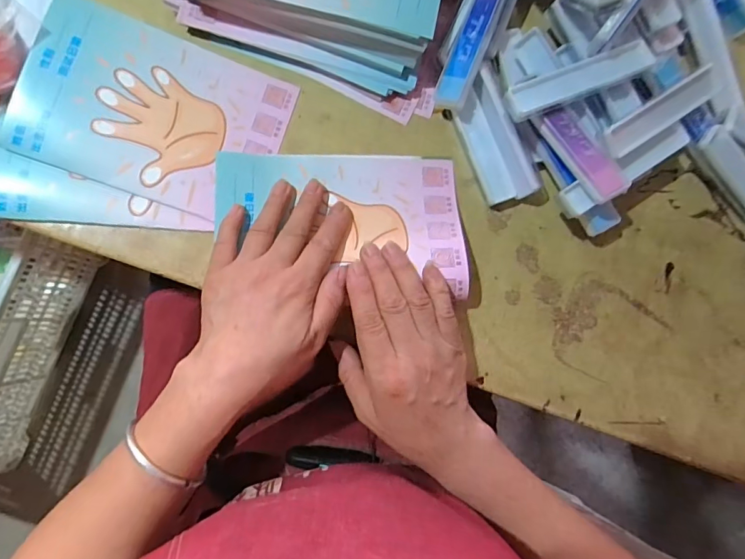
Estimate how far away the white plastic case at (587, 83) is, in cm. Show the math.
Edges: (508, 107), (651, 52)
Actual size ≈ 12.8 cm
Size in the image = √((651 - 508)² + (107 - 52)²) = 153 px
Focal length ≈ 460 px
Distance from the camera = focal length · actual size / size in the image = 460 · 12.8 / 153 = 38.5 cm
